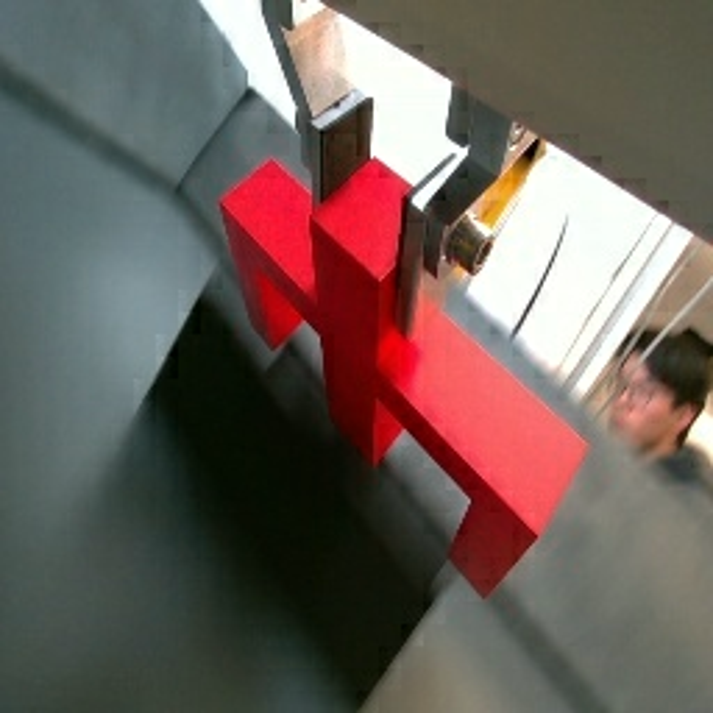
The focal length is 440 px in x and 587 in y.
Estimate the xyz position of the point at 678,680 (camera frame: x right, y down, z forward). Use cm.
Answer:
(24.7, 18.1, 32.5)

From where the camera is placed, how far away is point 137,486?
0.466 ft

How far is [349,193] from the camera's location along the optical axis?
0.138m

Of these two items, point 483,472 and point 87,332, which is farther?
point 87,332

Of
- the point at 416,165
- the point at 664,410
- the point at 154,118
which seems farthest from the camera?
the point at 416,165

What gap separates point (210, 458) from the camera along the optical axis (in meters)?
0.163

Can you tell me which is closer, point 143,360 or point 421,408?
point 421,408

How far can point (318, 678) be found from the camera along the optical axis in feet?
0.461

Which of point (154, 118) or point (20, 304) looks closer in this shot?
point (20, 304)

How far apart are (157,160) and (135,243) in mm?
195

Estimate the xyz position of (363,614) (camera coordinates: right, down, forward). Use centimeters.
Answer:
(0.5, 6.2, 14.1)

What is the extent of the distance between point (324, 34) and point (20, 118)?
11.44 inches

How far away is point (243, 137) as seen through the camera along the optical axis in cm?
54.1

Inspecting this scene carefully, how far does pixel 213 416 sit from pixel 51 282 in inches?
3.55

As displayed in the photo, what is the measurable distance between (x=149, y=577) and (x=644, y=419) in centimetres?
131.9

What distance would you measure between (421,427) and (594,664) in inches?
11.05

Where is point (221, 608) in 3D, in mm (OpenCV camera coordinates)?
(-39, 57, 132)

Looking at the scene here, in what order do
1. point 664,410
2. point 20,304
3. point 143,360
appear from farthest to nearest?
point 664,410 → point 143,360 → point 20,304

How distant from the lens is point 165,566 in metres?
0.128

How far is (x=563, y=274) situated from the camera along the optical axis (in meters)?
1.498

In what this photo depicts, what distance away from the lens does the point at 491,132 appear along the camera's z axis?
9.7cm

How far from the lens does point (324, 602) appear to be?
0.144 meters

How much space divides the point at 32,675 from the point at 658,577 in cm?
43.3
